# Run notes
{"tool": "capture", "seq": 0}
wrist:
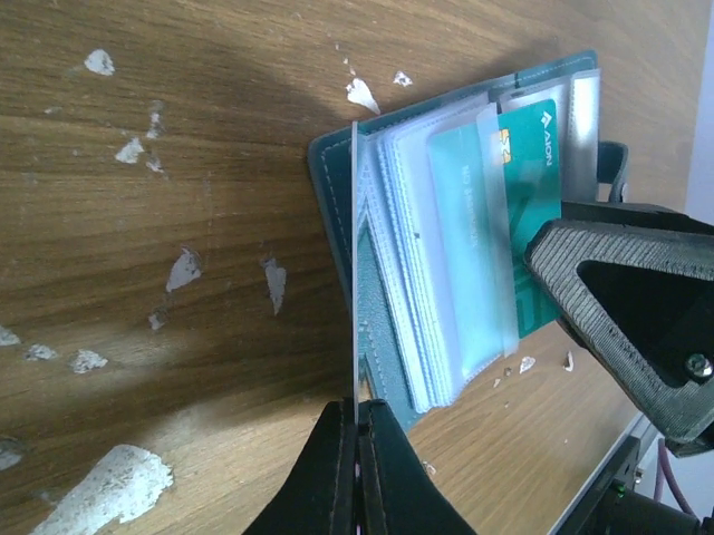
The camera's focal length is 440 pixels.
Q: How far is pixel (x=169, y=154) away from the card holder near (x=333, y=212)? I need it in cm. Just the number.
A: 4.4
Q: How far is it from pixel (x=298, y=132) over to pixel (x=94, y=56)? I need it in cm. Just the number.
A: 4.6
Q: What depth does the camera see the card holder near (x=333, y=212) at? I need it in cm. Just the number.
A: 11.7
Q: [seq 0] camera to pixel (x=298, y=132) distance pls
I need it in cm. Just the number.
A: 11.1
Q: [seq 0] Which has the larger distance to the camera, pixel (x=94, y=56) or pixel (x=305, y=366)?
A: pixel (x=305, y=366)
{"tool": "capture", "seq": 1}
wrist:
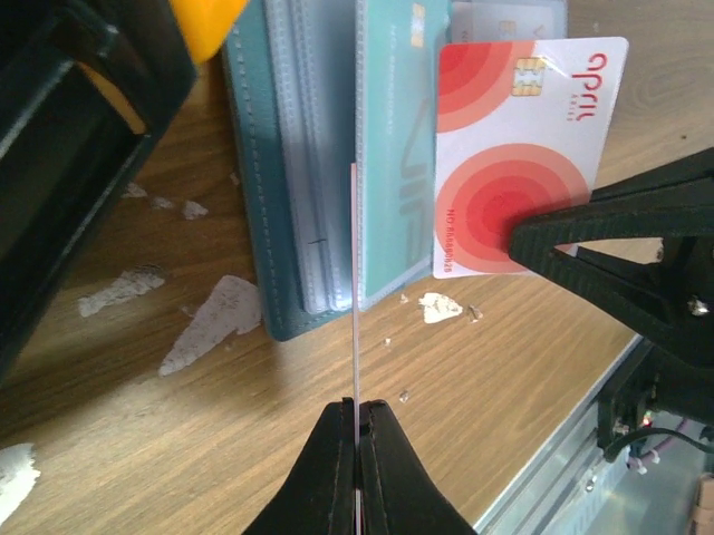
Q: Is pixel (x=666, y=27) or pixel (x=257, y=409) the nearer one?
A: pixel (x=257, y=409)
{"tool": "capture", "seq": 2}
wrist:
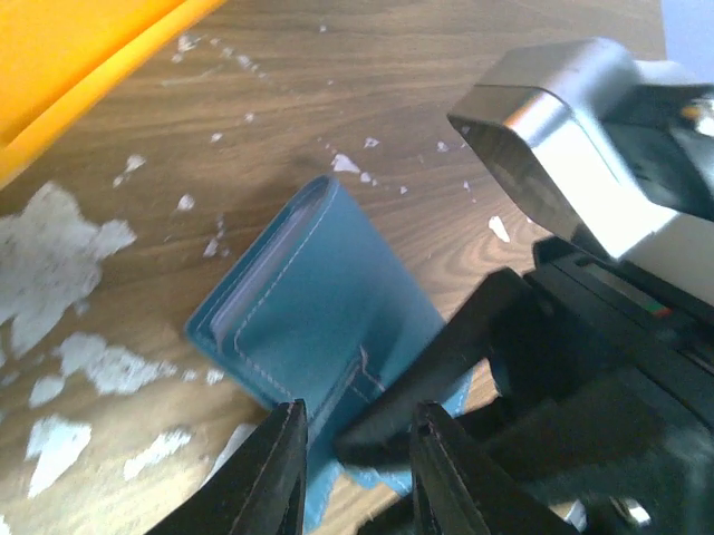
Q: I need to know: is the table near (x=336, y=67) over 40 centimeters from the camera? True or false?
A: false
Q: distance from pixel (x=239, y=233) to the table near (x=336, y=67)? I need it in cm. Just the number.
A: 8.2
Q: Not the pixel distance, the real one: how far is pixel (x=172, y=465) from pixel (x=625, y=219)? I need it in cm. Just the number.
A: 13.6
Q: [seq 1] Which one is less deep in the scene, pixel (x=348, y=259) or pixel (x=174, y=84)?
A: pixel (x=174, y=84)
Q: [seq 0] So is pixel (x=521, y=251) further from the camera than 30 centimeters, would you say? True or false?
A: false
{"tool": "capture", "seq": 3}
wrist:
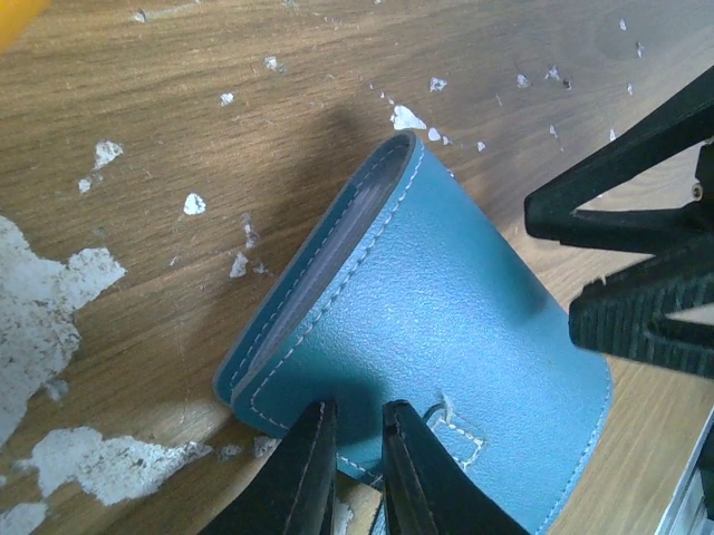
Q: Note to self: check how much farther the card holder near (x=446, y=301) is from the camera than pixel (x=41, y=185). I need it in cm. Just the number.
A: 2.6
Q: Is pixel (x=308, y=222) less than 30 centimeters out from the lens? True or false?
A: true
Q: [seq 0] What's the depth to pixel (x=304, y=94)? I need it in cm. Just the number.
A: 11.1
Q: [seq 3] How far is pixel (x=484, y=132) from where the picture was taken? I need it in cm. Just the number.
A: 15.0
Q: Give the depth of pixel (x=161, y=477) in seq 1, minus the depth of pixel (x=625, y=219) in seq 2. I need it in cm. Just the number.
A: 3.3
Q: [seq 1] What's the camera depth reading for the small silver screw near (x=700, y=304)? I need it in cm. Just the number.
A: 14.3
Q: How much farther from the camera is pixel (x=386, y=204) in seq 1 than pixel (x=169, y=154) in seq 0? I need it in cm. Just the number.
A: 4.2
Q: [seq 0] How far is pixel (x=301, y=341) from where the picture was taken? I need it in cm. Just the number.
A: 12.0
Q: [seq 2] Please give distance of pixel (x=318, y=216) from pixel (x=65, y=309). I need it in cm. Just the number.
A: 7.4
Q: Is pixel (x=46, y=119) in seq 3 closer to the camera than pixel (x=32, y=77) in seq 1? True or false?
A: false
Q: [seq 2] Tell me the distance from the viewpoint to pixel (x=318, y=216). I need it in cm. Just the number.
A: 13.7
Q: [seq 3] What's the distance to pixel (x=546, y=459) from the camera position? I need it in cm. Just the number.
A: 11.8
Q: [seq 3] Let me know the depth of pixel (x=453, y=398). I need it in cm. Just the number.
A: 10.4
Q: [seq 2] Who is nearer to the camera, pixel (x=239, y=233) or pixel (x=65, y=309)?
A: pixel (x=65, y=309)
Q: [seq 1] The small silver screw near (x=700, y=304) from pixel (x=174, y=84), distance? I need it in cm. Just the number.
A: 16.6
